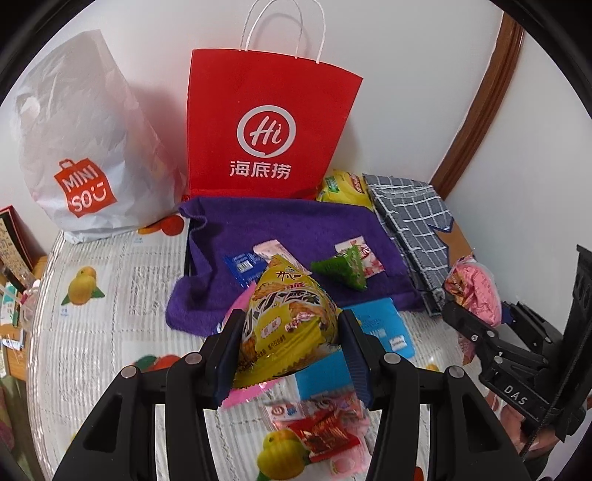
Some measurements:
Which has the larger distance to the camera, the puffy yellow foil snack bag at <288, 318> or the red sweet wrapper at <321, 440>?
=> the red sweet wrapper
Let me know the depth of the surface at <420, 184>.
=> 50.9 centimeters
Could you estimate how far the purple terry towel at <296, 229> is from the camera?
=> 38.6 centimeters
depth of the fruit-print tablecloth at <103, 333>
=> 19.9 centimeters
